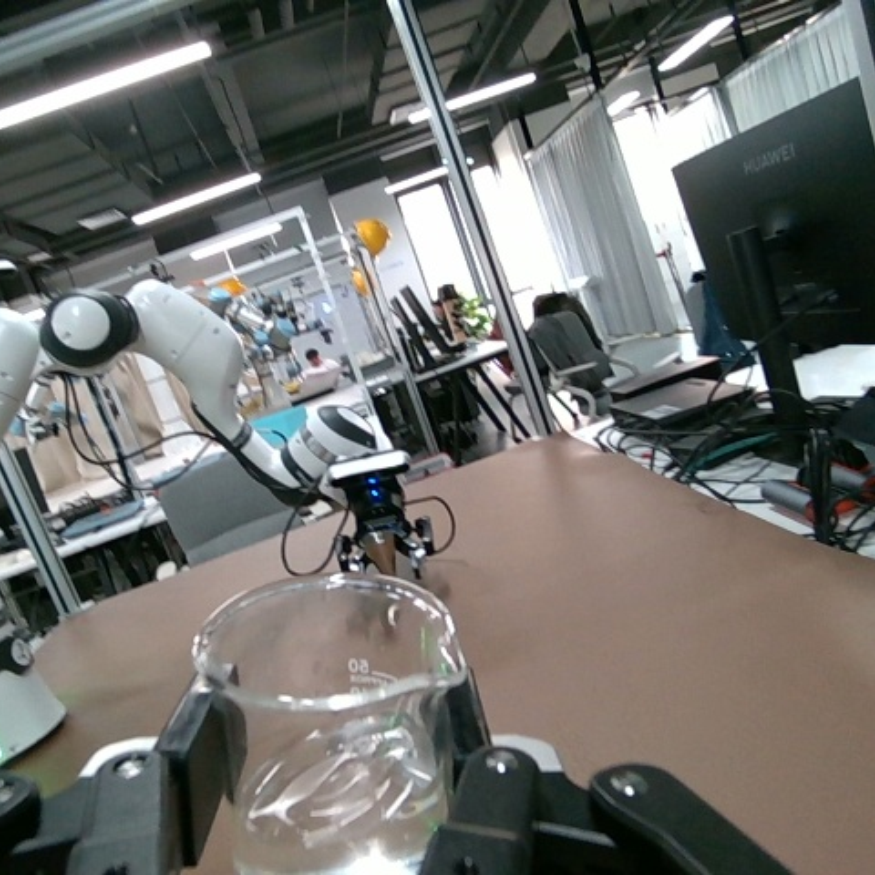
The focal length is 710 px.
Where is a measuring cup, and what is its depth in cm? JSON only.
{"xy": [332, 669], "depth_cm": 16.5}
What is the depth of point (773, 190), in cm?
94.8
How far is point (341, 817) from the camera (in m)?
0.135
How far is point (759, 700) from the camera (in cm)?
53.7
